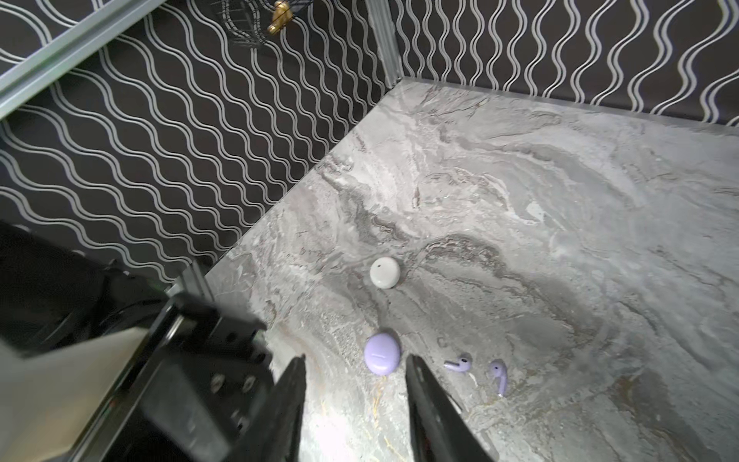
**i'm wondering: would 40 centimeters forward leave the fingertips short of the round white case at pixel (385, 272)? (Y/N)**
N.

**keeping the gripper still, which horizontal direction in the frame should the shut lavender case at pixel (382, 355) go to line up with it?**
Left.

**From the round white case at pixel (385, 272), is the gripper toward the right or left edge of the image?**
Left.

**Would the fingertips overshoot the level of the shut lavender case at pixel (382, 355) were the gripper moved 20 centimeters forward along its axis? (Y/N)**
Y.

